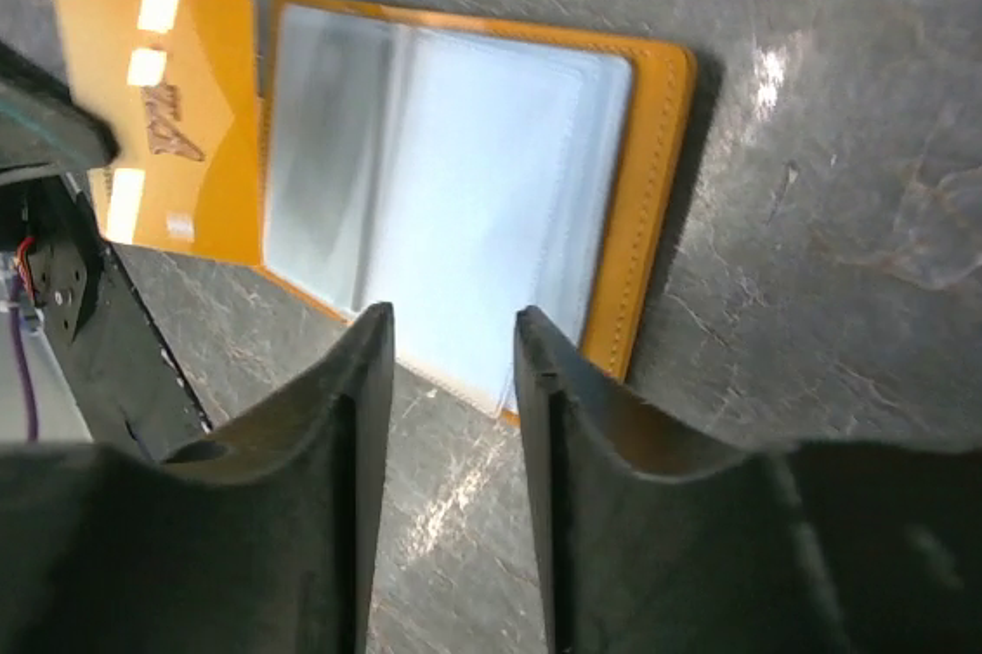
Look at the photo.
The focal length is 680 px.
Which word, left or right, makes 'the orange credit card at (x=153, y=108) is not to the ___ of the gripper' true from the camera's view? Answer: right
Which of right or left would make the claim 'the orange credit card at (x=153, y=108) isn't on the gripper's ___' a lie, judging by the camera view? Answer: left
